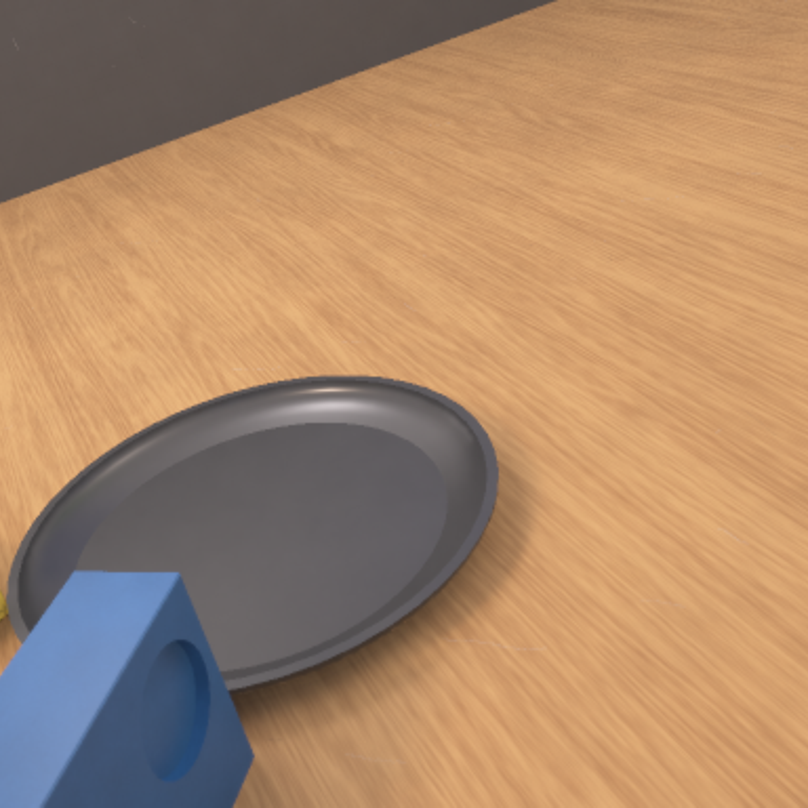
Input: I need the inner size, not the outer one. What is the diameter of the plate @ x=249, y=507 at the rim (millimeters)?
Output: around 172 millimeters
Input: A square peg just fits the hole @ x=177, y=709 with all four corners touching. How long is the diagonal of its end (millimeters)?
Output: around 34 millimeters
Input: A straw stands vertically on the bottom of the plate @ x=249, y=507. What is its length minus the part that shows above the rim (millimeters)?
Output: around 11 millimeters
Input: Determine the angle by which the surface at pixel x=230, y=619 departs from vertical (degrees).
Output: around 90°
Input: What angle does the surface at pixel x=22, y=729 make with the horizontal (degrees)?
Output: around 0°
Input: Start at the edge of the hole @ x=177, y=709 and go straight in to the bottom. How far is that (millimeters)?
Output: around 4 millimeters
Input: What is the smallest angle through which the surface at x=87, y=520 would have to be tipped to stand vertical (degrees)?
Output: around 70°
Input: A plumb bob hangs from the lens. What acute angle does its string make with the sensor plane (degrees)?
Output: around 30°
